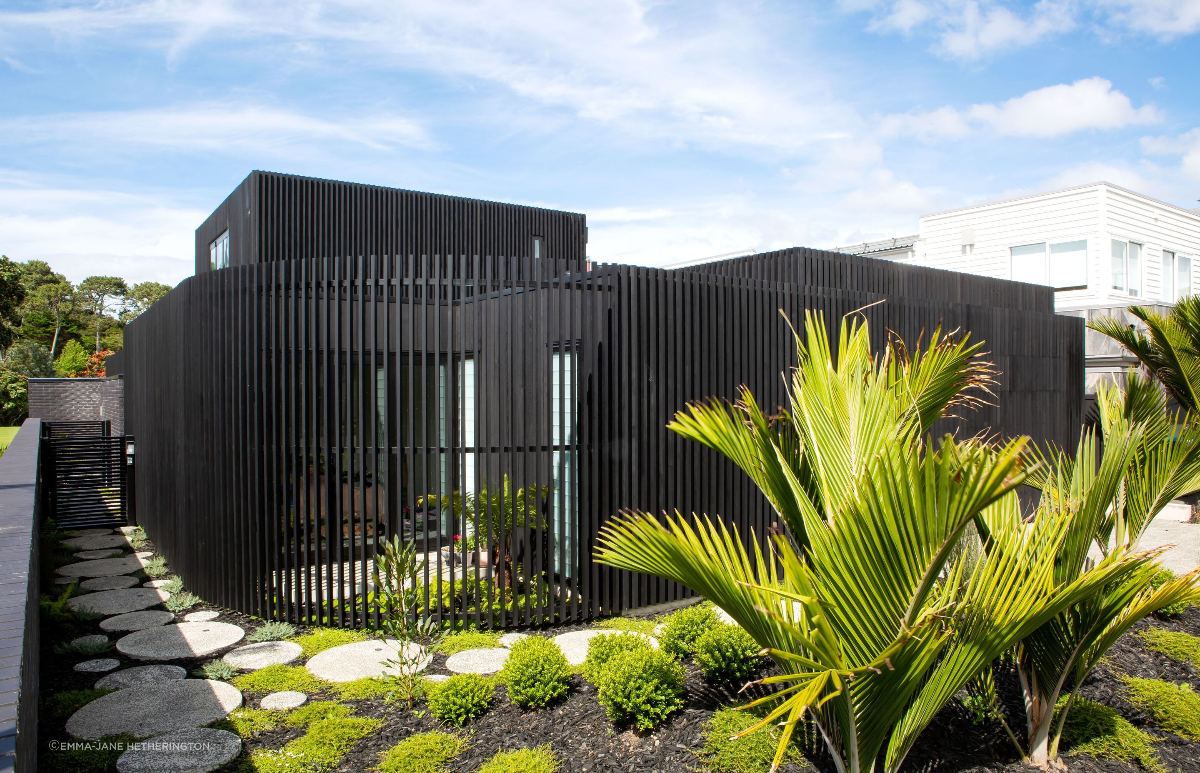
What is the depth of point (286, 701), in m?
4.414
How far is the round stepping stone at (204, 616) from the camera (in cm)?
619.5
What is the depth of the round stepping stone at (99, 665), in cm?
511.7
